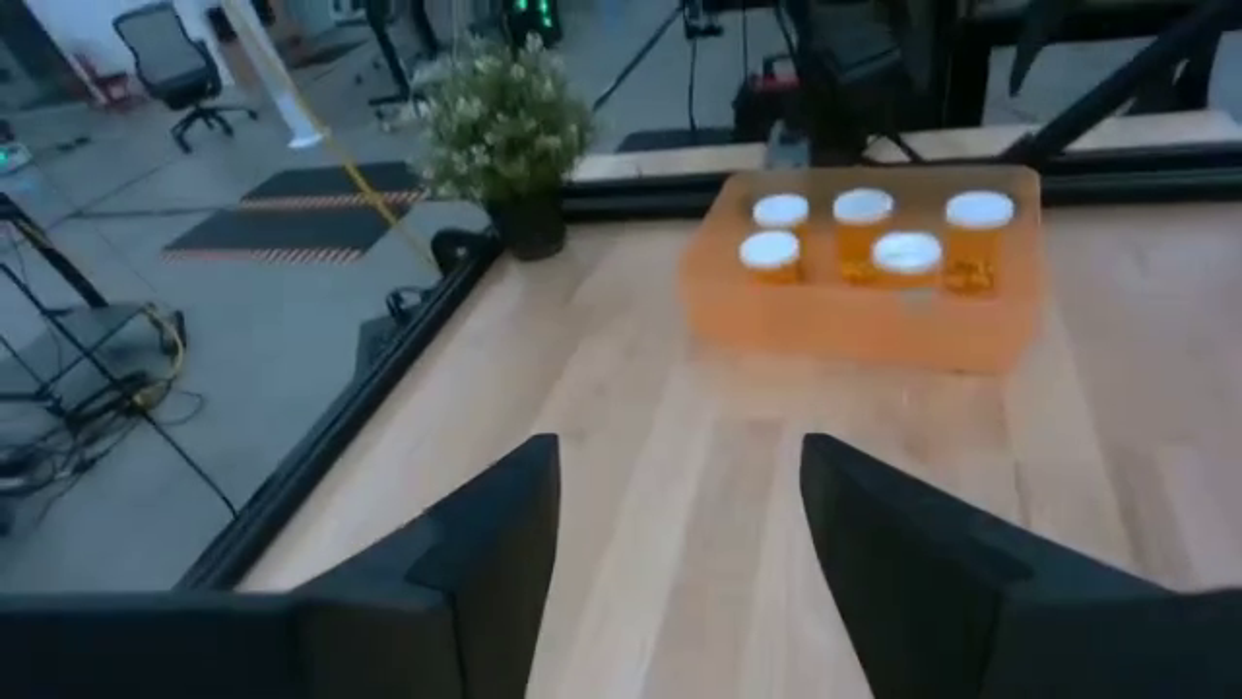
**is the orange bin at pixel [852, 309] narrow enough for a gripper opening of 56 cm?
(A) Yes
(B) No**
(A)

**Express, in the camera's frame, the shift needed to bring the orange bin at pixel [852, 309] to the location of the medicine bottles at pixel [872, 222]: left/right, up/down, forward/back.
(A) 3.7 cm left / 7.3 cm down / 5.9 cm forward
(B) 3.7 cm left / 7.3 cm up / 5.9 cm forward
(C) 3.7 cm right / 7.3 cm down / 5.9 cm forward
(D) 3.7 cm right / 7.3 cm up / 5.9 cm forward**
(D)

